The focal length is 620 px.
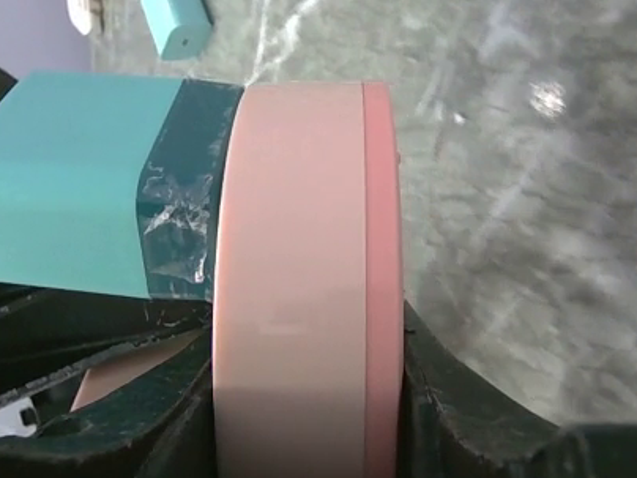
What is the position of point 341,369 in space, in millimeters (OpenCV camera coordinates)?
(3, 19, 90)

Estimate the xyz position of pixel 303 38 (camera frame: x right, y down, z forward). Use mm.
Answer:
(-7, -100, 309)

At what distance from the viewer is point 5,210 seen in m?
0.101

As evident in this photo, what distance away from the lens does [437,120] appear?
0.801 feet

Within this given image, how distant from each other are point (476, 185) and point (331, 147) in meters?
0.146

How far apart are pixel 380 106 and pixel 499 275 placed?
0.478ft

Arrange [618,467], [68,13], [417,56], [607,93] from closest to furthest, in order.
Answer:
[618,467] < [607,93] < [417,56] < [68,13]

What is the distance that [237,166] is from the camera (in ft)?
0.324

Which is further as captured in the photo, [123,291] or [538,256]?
[538,256]

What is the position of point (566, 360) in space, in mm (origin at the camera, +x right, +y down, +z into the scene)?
(89, 44, 219)

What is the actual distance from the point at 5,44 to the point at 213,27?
14.70 inches

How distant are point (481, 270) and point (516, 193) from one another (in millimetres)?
38

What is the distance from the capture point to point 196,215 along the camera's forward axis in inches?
3.88

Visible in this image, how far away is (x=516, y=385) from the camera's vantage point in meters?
0.244

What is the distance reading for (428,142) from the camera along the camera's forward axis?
0.826 feet

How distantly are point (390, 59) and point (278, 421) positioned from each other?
7.82 inches

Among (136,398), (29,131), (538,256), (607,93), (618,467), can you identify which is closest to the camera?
(618,467)

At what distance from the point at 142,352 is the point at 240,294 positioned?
0.083 meters

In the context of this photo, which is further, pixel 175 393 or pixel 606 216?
pixel 606 216

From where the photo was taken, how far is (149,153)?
0.339 ft

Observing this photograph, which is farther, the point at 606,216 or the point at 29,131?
the point at 606,216

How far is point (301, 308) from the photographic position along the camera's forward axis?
0.090m

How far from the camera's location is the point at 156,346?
16.4 cm
